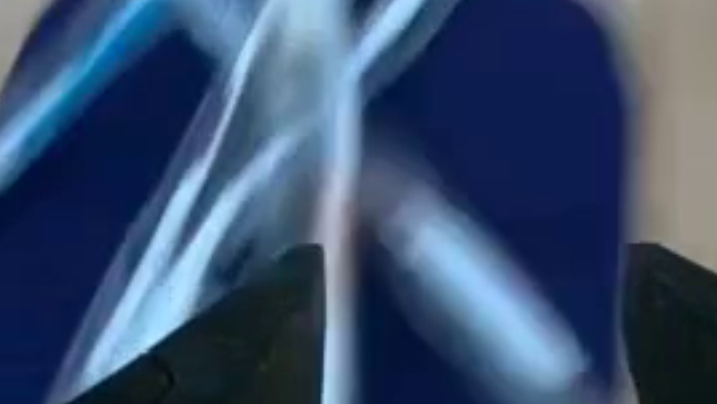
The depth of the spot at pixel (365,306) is 21.7 centimetres.
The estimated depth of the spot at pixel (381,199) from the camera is 22.6 centimetres.
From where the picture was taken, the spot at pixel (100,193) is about 24.2 centimetres away.
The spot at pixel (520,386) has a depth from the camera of 19.8 centimetres.
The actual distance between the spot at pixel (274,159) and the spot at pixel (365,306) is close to 4.4 centimetres.
